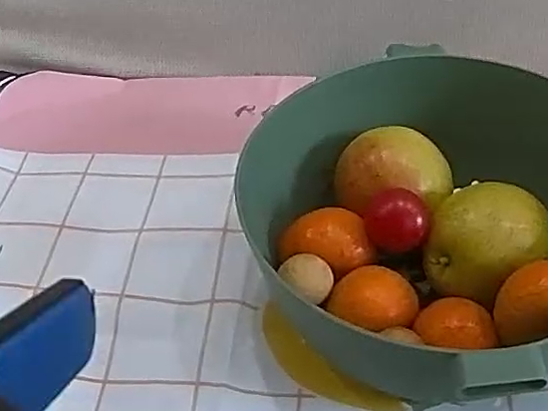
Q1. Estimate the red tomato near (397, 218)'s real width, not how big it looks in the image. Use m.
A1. 0.032 m

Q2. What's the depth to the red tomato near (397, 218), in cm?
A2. 34.6 cm

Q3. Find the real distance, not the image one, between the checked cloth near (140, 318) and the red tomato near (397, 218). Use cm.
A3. 13.8 cm

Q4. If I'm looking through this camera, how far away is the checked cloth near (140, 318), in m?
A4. 0.358 m

